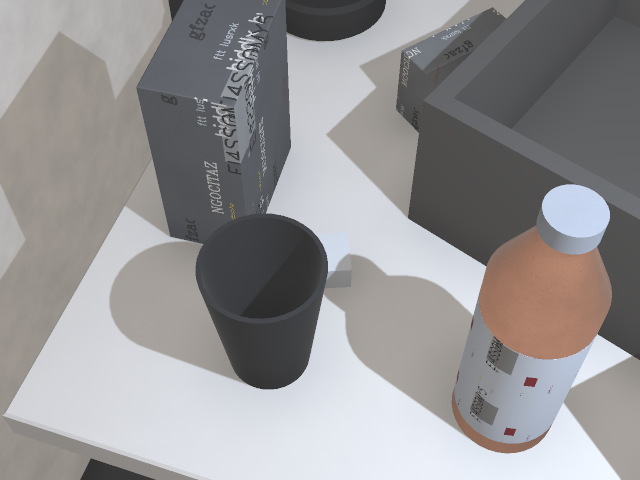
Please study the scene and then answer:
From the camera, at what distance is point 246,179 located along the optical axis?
576 millimetres

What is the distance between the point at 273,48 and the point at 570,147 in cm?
25.4

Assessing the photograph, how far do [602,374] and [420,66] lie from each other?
0.817ft

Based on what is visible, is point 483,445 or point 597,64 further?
point 597,64

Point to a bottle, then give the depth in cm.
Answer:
(534, 323), 43.2 cm

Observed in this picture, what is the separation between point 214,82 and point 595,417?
1.017 ft

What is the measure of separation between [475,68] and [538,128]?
14.8 cm

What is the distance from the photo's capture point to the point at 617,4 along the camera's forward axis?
2.497 ft

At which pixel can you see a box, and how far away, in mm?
(218, 112), 520 mm

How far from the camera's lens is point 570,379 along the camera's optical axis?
1.583ft

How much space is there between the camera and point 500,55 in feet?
1.917

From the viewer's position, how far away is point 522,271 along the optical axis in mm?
427

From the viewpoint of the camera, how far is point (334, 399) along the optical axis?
568 mm

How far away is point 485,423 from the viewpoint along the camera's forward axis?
20.67 inches

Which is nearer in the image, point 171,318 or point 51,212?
point 171,318

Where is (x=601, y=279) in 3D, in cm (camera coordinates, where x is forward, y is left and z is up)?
(43.0, -13.4, -1.9)

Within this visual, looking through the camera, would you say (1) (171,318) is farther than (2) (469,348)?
Yes

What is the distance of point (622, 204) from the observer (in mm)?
507

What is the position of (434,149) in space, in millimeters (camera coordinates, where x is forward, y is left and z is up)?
(578, -73, 58)
